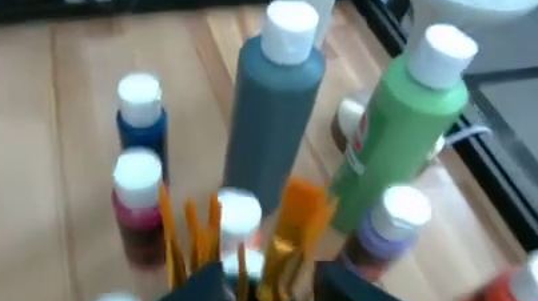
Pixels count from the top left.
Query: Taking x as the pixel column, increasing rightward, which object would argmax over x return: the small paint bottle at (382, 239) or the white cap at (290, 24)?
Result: The small paint bottle
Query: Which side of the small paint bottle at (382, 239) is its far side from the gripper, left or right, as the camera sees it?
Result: Right
